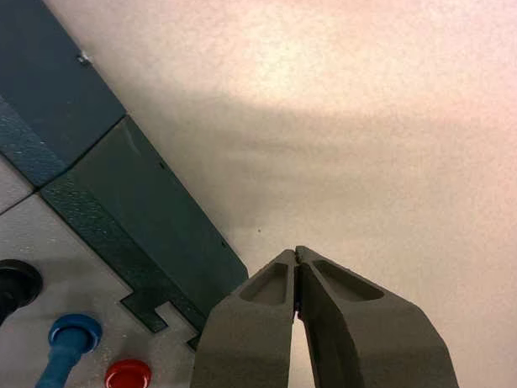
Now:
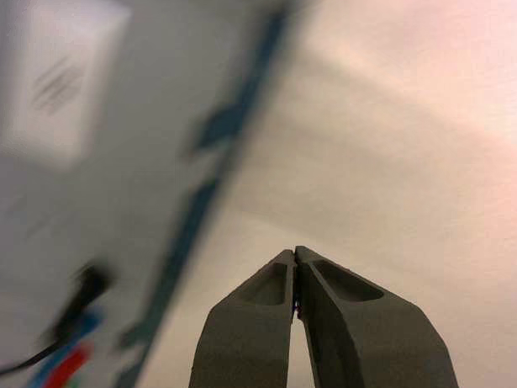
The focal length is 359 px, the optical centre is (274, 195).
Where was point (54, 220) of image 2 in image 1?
out of view
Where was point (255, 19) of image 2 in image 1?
out of view
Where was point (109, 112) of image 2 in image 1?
out of view
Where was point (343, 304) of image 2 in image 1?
on the gripper
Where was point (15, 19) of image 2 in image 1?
out of view
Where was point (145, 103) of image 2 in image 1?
out of view
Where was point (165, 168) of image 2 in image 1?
out of view
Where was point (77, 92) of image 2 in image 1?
out of view
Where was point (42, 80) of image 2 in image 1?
out of view
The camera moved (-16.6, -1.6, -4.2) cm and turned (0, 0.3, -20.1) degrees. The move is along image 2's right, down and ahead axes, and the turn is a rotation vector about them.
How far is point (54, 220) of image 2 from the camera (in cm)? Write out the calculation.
In image 1: out of view, so can't triangulate
Estimated depth ≈ 22.3 cm
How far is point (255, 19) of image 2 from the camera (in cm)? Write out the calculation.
In image 1: out of view, so can't triangulate
Estimated depth ≈ 17.8 cm
